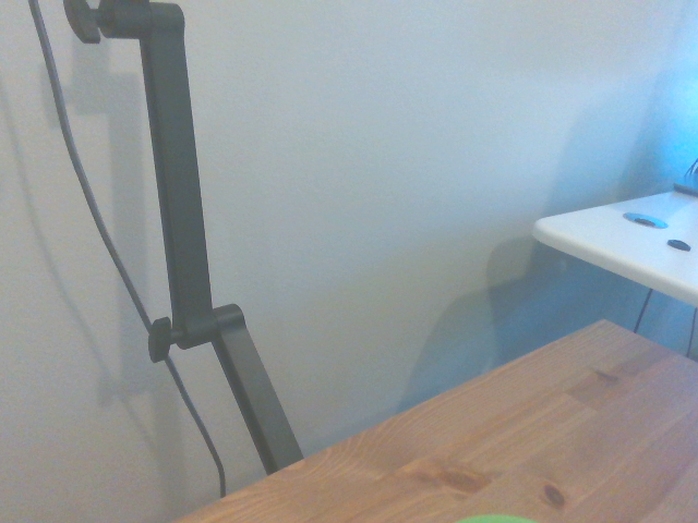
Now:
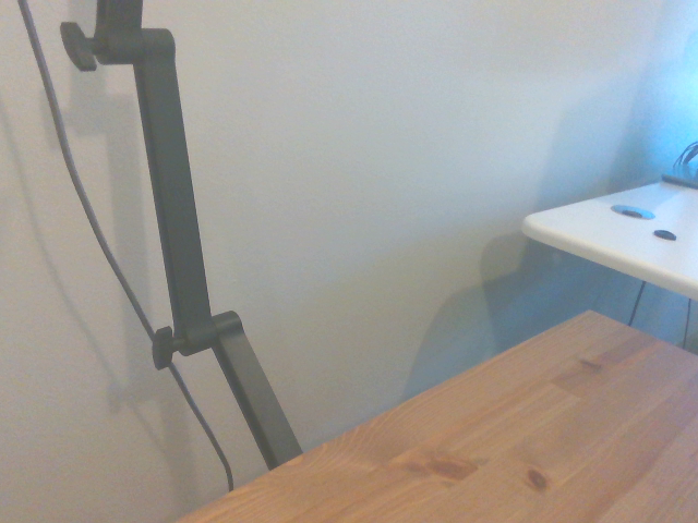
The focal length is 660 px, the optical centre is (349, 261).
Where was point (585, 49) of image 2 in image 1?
[602, 51]
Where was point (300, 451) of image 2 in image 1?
[301, 455]
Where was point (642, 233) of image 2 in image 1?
[656, 243]
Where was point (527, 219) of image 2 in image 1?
[538, 223]
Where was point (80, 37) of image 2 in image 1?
[84, 7]
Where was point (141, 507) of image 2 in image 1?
[129, 506]
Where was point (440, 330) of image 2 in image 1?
[443, 334]
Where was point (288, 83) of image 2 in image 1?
[300, 69]
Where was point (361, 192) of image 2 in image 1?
[370, 187]
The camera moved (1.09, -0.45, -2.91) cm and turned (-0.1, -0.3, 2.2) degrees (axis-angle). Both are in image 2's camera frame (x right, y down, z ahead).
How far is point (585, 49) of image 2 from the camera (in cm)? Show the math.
Same point in image 1: (602, 51)
Lens distortion: small
With the camera's turn undone = (602, 51) rotated by (0.1, 0.3, -2.2) degrees = (598, 40)
Parallax in x = 598 - 585 = 13 px
Pixels from centre = 598 - 349 = 249 px
Depth = (focal length * move right - pixels from centre * move ahead) / parallax = (660 * 1.09 - 249 * (-2.91)) / 13 = (719.4 - (-724.59)) / 13 = 1443.99 / 13 = 111.1 cm
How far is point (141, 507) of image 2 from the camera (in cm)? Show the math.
Same point in image 1: (129, 506)
Lens distortion: small
With the camera's turn undone = (129, 506) rotated by (0.1, 0.3, -2.2) degrees = (142, 512)
Parallax in y = 512 - 507 = 5 px, too small to triangulate
Depth by eye ~ 77.0 cm
